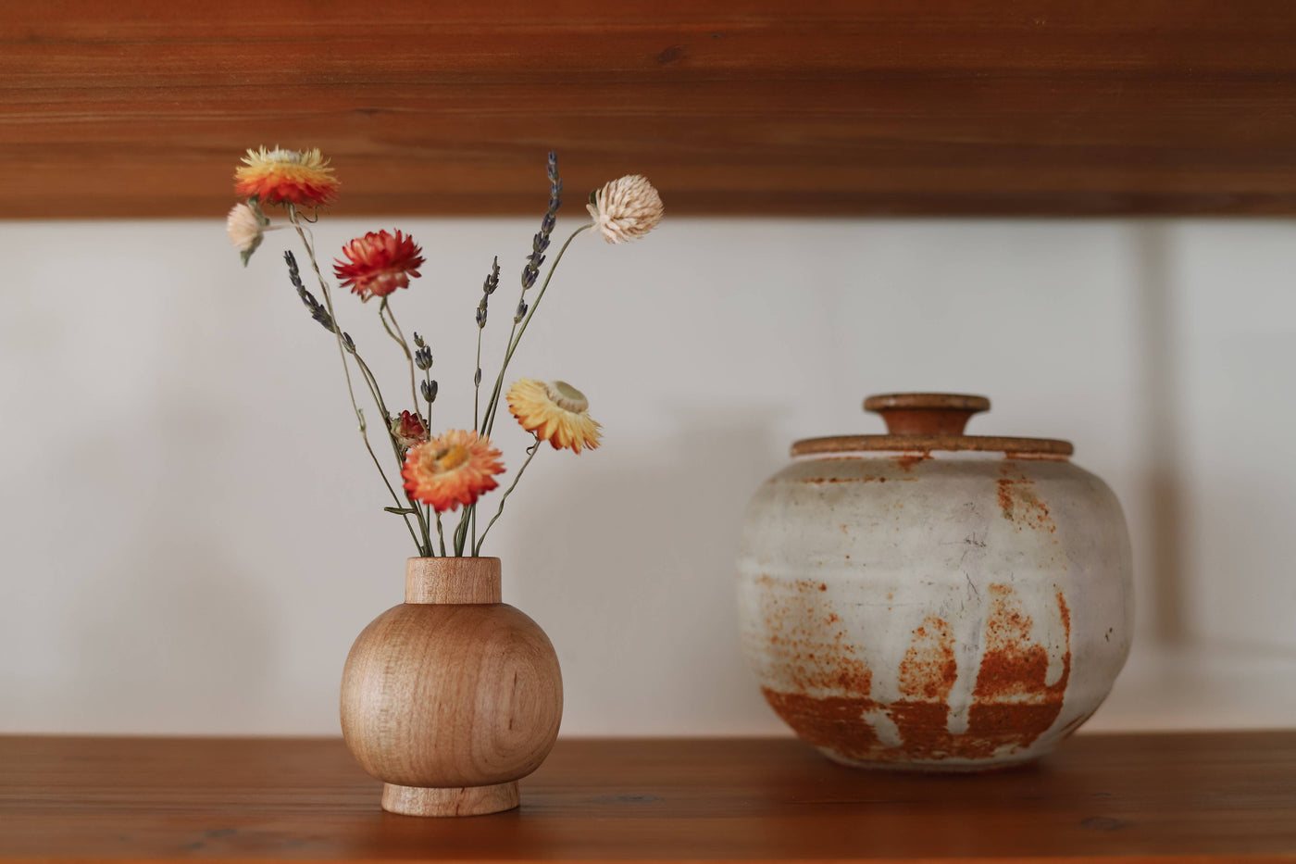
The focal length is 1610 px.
Which object has the greater depth, the wooden bud vase seen at (451, 693) or the jar lid?
Answer:
jar lid
How wide does the wooden bud vase seen at (451, 693) measure, in cm? A rough figure will do. Just the number.
Answer:
9
What's the biggest dimension of the jar lid, in cm? A rough figure will do. Just the number.
Answer:
13
